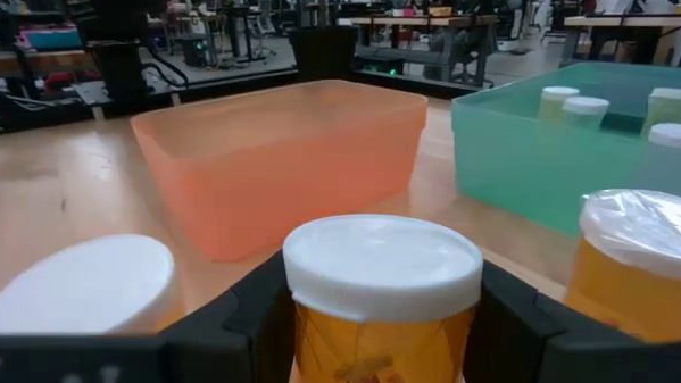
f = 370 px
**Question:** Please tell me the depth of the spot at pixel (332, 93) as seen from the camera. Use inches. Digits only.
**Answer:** 13.5

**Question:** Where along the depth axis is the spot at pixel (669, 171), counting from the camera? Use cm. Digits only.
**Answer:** 18.2

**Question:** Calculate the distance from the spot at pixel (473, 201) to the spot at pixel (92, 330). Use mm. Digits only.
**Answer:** 248

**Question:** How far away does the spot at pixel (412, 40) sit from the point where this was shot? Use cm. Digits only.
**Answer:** 371.0

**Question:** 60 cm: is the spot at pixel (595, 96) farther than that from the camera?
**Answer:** No

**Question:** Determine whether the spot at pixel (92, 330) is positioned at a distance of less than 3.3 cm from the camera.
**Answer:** No

